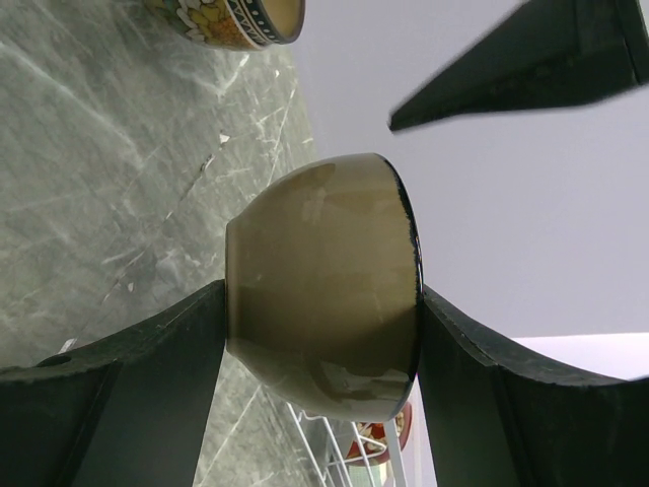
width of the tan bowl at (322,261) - 6 centimeters
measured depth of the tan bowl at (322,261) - 12 centimeters
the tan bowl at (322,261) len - 9 centimeters
